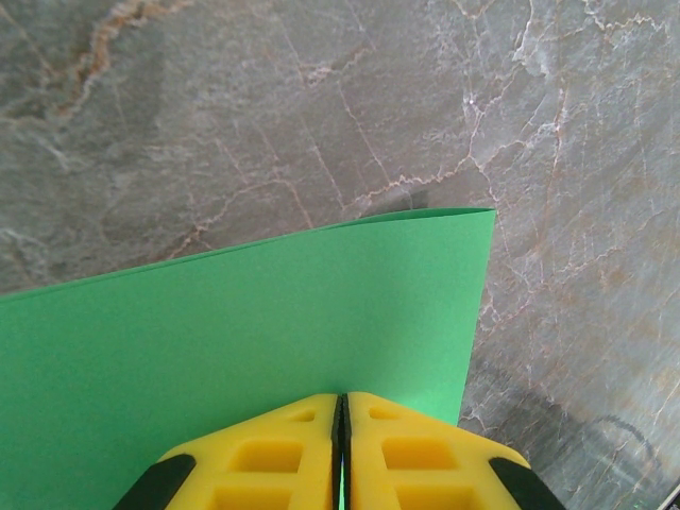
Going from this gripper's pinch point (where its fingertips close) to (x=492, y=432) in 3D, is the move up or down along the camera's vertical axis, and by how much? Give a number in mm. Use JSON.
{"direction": "down", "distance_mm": 24}

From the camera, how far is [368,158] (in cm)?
7.7

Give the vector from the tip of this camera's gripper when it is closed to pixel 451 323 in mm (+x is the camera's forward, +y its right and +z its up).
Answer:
(8, 27, 18)

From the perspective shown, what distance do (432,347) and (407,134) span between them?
5.1cm

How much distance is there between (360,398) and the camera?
8.4cm

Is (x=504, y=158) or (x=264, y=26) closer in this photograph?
(x=264, y=26)

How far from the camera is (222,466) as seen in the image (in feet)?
0.199

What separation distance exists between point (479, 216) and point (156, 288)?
70 millimetres

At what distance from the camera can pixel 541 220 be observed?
114 millimetres

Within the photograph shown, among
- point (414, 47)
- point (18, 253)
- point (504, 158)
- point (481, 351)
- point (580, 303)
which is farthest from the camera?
point (580, 303)

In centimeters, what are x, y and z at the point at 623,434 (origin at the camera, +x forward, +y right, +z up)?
(22.0, 15.4, -9.5)

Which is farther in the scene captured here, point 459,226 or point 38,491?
point 459,226

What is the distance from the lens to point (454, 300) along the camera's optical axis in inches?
3.92

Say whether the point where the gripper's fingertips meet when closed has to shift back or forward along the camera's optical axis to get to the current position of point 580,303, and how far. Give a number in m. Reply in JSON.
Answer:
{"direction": "forward", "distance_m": 0.050}

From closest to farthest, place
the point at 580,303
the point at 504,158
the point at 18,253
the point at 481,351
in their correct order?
the point at 18,253 < the point at 504,158 < the point at 481,351 < the point at 580,303

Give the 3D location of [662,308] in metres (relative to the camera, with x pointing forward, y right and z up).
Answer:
(0.192, 0.152, -0.024)

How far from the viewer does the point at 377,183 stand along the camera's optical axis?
80mm

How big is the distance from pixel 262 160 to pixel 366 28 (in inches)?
1.11

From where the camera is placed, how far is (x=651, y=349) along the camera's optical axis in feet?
0.661

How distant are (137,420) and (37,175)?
4.1cm

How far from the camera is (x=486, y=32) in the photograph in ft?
0.272

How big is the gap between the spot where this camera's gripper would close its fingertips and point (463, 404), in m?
0.047

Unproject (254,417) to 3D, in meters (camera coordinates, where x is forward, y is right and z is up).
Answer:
(0.080, -0.015, -0.031)

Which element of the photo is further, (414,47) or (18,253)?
(414,47)

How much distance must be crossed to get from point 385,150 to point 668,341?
22.0 centimetres

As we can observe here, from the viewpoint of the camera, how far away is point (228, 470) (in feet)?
0.198

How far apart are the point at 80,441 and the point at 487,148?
0.313 ft
